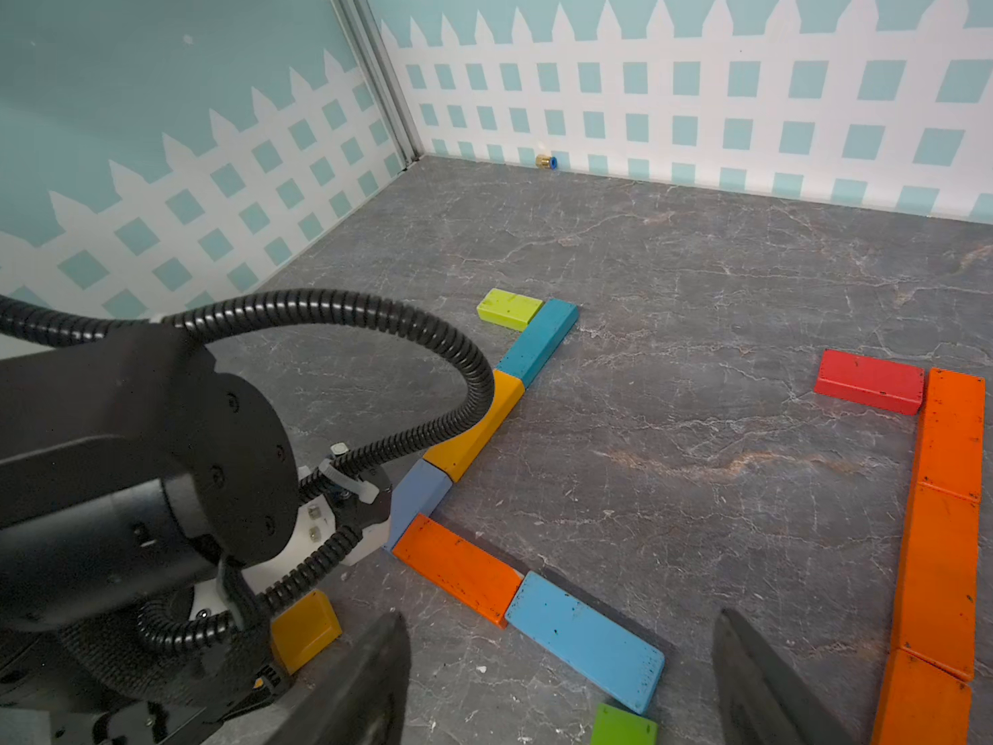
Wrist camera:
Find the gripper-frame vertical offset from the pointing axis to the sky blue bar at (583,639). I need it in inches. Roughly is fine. down 5 in
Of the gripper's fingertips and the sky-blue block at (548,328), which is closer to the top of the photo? the sky-blue block at (548,328)
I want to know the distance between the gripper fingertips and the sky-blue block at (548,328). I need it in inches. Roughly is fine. roughly 12 in
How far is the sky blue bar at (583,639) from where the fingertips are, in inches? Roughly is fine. roughly 7 in
